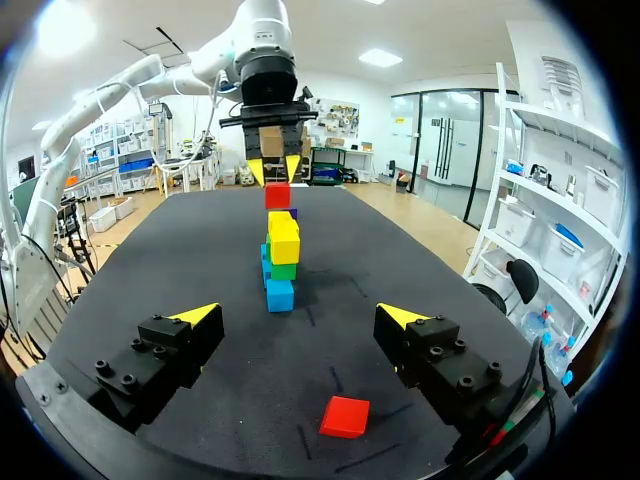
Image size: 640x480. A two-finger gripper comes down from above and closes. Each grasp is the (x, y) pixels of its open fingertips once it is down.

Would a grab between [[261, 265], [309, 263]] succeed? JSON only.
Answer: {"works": true}

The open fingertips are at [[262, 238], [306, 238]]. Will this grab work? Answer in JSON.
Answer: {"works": false, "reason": "blocked"}

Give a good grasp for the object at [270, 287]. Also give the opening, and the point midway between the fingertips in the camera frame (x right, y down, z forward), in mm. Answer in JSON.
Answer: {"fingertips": [[259, 256], [311, 257]], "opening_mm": 62, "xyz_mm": [-25, 28, 249]}

